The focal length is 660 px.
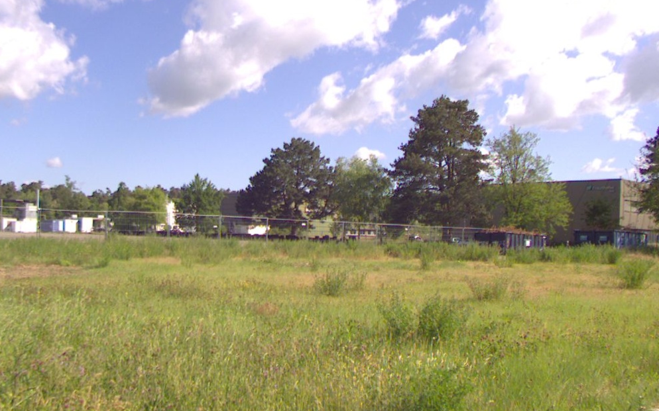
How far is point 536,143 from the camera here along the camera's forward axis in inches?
3276

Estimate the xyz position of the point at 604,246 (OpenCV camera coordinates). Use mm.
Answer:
(15337, 2296, 39865)

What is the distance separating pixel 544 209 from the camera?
3203 inches

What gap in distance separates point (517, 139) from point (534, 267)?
189 ft

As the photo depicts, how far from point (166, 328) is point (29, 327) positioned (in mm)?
1320

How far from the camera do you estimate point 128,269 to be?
55.6ft

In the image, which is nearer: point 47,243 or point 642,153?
point 47,243

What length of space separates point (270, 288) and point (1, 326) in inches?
357

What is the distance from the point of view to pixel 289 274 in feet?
61.6

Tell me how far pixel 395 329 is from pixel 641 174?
45817 mm

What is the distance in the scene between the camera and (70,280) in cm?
1352

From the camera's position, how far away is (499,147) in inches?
3276

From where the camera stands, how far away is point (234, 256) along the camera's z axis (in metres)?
26.3

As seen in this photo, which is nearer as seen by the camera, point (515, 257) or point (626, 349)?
point (626, 349)

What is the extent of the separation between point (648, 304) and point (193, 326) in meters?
10.8

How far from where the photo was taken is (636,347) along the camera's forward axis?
8232 mm

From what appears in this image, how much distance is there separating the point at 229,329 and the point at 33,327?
85.5 inches

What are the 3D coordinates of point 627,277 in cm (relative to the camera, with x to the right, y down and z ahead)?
(887, 214, 2134)

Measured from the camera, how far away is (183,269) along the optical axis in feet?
60.0

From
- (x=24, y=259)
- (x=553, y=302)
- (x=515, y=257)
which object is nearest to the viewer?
(x=553, y=302)

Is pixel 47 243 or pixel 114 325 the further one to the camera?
pixel 47 243

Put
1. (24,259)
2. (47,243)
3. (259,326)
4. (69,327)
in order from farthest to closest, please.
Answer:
(47,243)
(24,259)
(259,326)
(69,327)

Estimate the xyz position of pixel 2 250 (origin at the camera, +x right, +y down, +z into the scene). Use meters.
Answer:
(-11.67, 1.54, 22.17)
